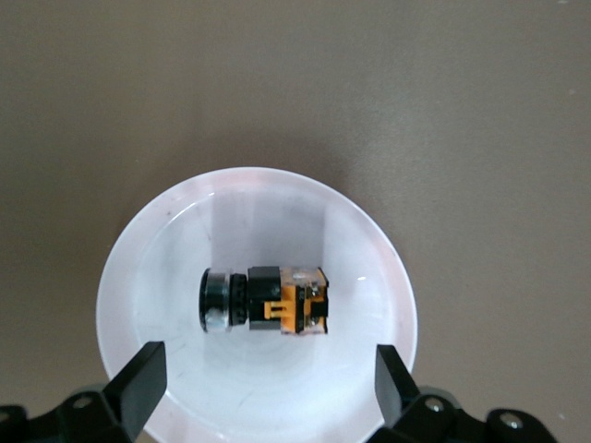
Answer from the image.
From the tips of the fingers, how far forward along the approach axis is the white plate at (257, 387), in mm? 55 millimeters.
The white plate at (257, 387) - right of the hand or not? No.
